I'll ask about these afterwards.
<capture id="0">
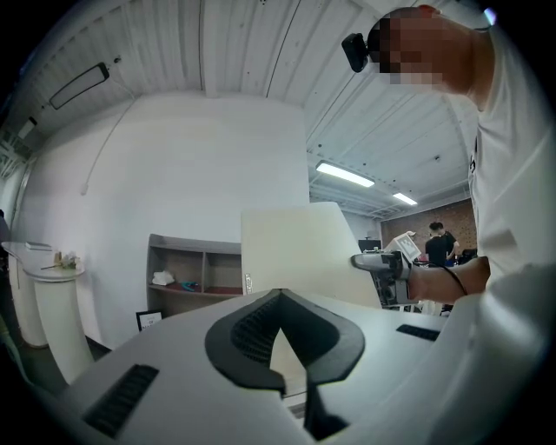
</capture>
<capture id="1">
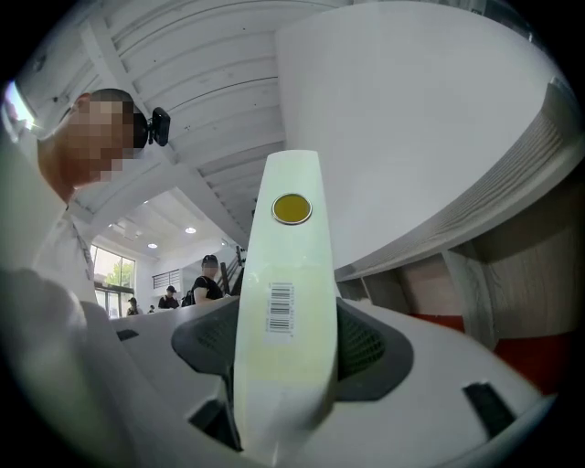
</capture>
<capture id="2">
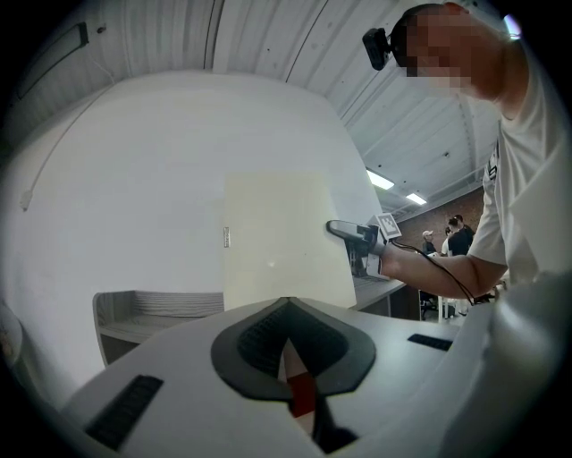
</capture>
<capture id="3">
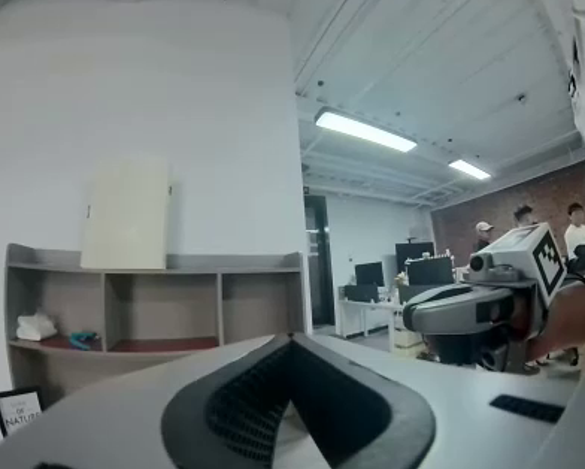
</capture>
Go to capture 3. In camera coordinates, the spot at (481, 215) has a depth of 170.2 inches.
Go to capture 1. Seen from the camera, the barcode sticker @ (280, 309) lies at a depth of 3.0 inches.
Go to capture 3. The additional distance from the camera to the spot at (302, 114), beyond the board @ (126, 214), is 67.5 inches.
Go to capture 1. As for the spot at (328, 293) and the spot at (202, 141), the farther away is the spot at (202, 141).
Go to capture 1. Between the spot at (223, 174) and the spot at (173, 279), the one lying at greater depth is the spot at (173, 279).
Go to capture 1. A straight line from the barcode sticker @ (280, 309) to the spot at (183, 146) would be 73.9 inches long.
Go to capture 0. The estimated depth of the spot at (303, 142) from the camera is 43.8 inches.
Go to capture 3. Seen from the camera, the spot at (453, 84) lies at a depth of 68.6 inches.
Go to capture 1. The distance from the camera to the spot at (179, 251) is 245.3 inches.
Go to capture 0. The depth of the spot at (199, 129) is 33.8 inches.
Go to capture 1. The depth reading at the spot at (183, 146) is 44.5 inches.
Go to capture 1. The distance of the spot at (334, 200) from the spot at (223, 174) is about 64.3 inches.
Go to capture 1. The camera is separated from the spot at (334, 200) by 30.5 inches.
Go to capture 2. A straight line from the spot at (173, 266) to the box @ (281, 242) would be 10.7 inches long.
